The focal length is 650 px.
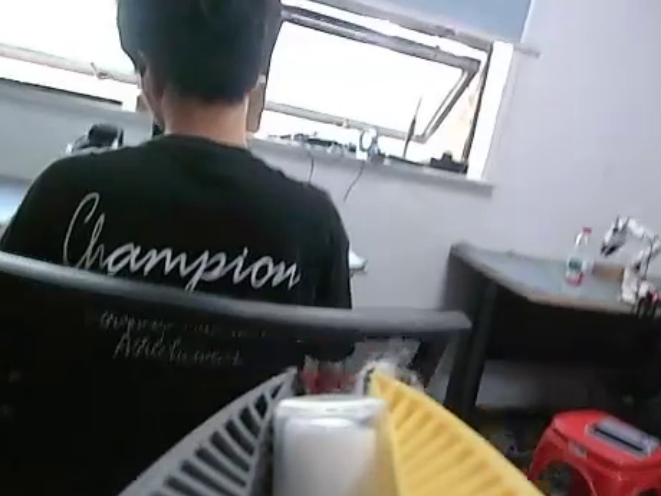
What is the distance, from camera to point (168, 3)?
74.5 cm

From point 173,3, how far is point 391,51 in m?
1.454

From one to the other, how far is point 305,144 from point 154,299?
5.182 ft

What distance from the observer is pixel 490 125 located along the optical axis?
2.179 m

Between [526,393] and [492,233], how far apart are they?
1.968ft

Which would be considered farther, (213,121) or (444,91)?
(444,91)

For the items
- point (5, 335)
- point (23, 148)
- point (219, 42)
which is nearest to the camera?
point (5, 335)

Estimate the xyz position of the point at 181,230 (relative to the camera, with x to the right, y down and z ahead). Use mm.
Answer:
(-171, -20, 759)

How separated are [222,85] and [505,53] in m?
1.583

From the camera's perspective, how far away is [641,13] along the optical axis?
2.190m

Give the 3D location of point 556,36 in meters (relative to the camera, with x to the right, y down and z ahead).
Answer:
(0.761, -0.710, 2.150)

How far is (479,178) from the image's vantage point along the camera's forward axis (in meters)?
2.214

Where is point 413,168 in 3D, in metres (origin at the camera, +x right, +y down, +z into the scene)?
(0.278, -0.266, 2.163)

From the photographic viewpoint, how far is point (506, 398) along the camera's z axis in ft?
7.597

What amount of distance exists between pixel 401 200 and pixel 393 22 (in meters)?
0.570

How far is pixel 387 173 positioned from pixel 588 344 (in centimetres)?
93.4

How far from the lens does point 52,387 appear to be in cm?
60.4

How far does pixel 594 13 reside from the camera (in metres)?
2.156

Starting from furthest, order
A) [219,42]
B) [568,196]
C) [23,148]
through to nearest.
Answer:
[568,196]
[23,148]
[219,42]

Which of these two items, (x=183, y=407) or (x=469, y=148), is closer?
(x=183, y=407)

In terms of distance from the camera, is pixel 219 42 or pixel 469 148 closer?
pixel 219 42

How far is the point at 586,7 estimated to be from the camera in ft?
7.041

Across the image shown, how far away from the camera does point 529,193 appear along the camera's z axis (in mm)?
2259
